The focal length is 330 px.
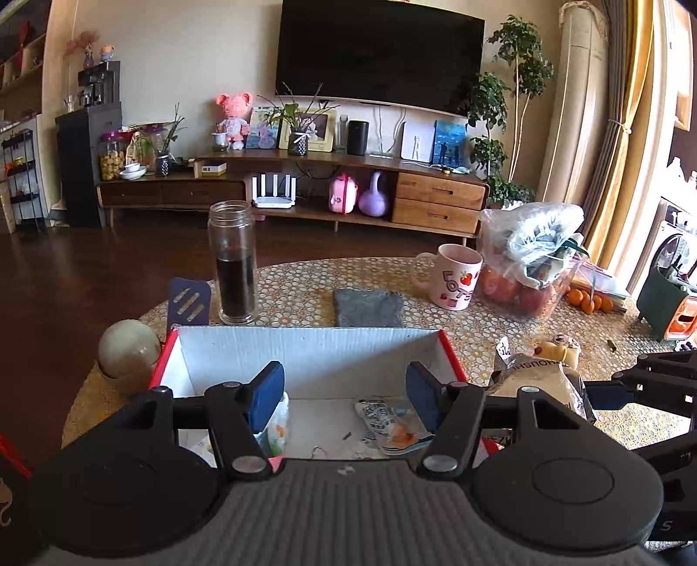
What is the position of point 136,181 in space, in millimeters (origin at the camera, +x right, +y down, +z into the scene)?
(-1301, -680, 1656)

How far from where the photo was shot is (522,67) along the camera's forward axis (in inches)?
50.96

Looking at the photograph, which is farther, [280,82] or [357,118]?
[357,118]

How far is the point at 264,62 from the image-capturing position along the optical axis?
1565mm

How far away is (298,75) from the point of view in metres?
1.568

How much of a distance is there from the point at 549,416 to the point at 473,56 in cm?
203.7

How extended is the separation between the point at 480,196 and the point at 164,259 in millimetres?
1740

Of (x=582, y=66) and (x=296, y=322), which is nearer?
(x=296, y=322)

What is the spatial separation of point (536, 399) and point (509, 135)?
77.79 inches

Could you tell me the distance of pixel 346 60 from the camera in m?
1.509

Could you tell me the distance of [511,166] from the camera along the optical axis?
1595mm

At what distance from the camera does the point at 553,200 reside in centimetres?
155.5

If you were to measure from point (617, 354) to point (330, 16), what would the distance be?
198.7 cm

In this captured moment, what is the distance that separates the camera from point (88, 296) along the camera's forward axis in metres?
1.242

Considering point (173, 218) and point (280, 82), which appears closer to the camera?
point (280, 82)

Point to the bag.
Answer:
[536,383]

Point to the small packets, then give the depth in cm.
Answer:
[392,425], 30.9 cm

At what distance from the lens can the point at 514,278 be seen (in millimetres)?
517

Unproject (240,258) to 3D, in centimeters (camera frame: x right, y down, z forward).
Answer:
(-13.8, -4.2, 41.6)
